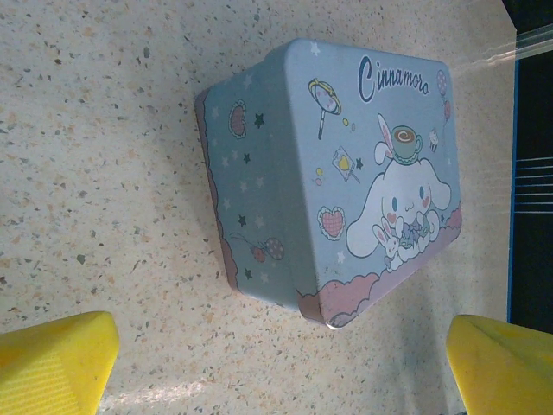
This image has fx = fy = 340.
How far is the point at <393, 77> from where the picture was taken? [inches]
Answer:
Maybe 7.4 inches.
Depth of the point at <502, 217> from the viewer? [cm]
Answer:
I'd estimate 60.2 centimeters.
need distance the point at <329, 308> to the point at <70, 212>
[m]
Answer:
The distance is about 0.121 meters.
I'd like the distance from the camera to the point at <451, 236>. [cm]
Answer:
Looks like 24.4 centimeters.
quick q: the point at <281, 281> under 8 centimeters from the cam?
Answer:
Nope
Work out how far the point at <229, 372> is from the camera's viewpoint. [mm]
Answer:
Looks like 201 millimeters.
